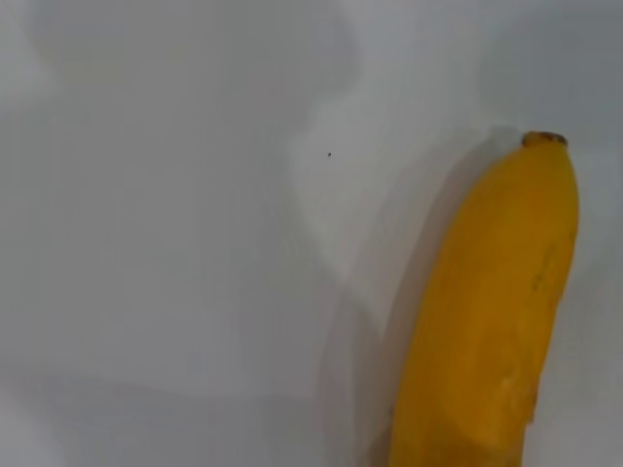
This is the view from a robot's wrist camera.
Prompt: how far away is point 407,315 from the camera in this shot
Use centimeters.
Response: Approximately 23.8 cm.

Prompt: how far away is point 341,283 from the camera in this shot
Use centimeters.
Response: Approximately 23.3 cm.

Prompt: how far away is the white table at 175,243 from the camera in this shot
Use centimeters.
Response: Approximately 22.1 cm.

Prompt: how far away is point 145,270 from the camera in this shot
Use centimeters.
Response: Approximately 21.9 cm.

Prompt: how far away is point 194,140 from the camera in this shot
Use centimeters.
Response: Approximately 22.4 cm.

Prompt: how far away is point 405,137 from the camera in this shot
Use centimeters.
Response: Approximately 24.0 cm.

